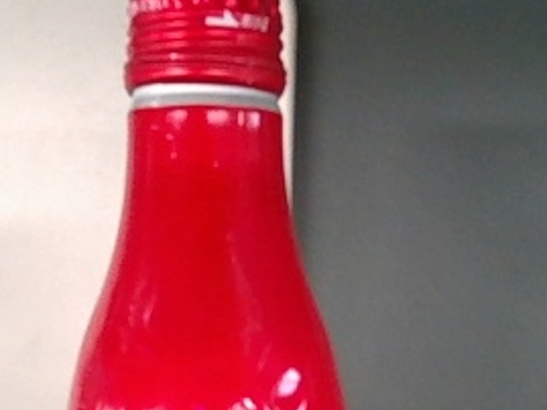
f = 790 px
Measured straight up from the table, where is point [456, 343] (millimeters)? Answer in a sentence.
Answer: Relative to the table, the height of point [456, 343] is 0 millimeters.
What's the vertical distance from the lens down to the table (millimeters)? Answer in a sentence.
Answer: The lens's height over the table is 301 millimeters.
